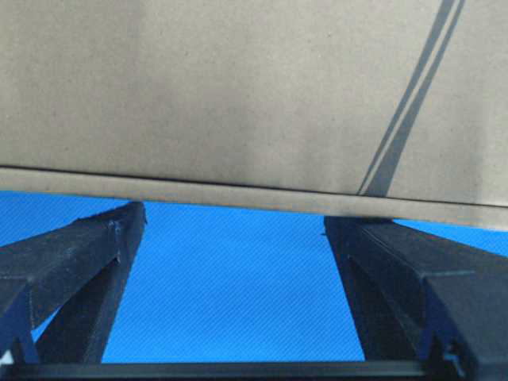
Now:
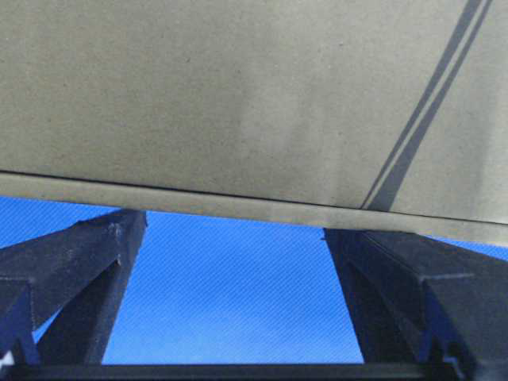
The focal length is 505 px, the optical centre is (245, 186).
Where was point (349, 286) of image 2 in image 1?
on the gripper
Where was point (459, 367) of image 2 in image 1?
on the gripper
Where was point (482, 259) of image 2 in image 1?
on the gripper
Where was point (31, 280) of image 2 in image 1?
on the gripper
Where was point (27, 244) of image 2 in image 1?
on the gripper
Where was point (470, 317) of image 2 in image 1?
on the gripper
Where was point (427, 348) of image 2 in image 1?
on the gripper
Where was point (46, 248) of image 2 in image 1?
on the gripper
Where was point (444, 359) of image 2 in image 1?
on the gripper
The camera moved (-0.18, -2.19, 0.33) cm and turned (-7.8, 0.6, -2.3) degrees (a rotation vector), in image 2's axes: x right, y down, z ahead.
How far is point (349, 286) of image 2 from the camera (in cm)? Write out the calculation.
In image 1: it moves with the camera, so can't triangulate
Estimated depth ≈ 13.8 cm
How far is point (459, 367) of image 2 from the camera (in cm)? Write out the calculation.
In image 1: it moves with the camera, so can't triangulate
Estimated depth ≈ 8.5 cm
